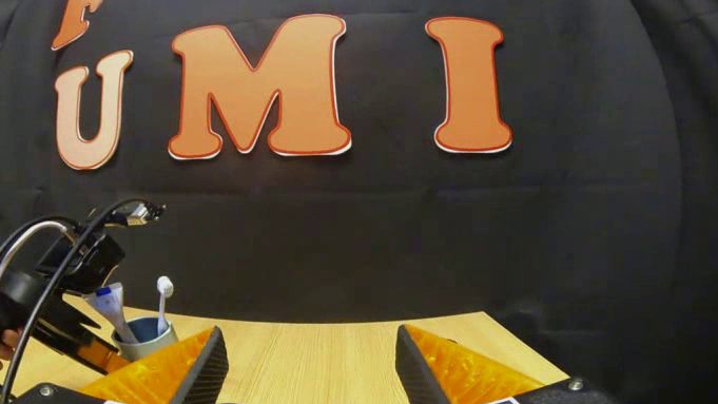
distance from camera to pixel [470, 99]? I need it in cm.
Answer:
54.4 centimetres
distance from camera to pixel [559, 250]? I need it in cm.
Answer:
57.0 centimetres
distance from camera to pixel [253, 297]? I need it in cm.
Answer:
59.9 centimetres
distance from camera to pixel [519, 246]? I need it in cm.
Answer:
57.3 centimetres
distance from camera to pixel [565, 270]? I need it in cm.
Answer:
57.3 centimetres
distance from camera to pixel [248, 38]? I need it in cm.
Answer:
55.5 centimetres
